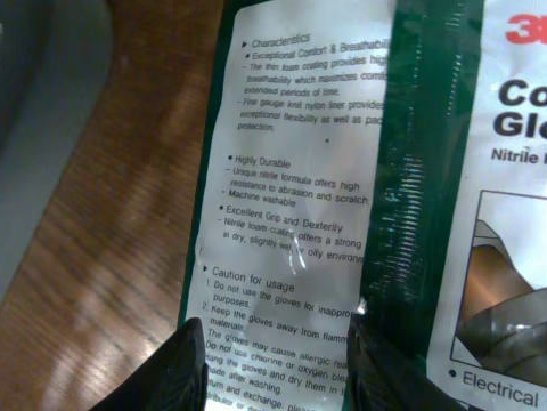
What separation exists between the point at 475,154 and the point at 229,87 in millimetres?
76

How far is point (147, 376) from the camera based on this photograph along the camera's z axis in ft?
0.215

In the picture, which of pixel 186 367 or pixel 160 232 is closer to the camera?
pixel 186 367

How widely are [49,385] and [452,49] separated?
0.588 feet

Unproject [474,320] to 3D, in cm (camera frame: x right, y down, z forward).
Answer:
(4.4, 2.5, 7.9)

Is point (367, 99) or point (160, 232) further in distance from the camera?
point (160, 232)

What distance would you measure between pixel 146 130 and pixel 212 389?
9.2 cm

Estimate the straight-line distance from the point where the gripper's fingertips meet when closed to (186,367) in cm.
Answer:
2.3

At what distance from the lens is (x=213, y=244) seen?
11.5 cm

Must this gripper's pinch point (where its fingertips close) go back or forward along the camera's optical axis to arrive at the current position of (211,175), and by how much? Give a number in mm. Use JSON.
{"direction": "forward", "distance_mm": 24}

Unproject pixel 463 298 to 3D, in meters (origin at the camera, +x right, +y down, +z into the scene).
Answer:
(0.042, 0.021, 0.081)

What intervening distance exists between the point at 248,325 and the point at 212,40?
98mm

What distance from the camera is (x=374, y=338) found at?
0.082m

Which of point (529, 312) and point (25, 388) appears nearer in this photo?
point (529, 312)

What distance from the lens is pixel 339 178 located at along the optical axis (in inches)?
3.84

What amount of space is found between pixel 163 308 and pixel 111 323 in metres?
0.025

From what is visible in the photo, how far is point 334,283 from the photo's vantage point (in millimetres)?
95

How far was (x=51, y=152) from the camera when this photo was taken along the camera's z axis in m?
0.139

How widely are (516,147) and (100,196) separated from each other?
0.137 m

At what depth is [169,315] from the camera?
12.7 centimetres

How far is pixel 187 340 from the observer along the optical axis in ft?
0.280

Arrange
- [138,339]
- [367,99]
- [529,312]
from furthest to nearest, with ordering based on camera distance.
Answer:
[138,339] > [367,99] > [529,312]

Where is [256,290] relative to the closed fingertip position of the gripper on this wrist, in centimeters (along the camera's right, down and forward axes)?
(-0.5, -1.0, 1.0)

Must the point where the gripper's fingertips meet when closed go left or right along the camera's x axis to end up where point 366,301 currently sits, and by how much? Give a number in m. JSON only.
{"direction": "right", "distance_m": 0.022}

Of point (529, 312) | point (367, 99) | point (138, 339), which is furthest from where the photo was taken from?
point (138, 339)

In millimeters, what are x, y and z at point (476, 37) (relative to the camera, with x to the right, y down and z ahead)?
(47, -39, 84)

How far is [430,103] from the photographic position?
0.287 feet
